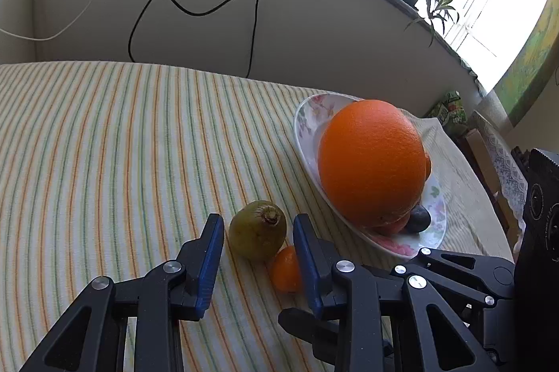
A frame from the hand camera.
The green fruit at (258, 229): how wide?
1.2 inches.

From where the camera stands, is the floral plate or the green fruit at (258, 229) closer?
The green fruit.

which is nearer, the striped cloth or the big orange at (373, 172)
The big orange.

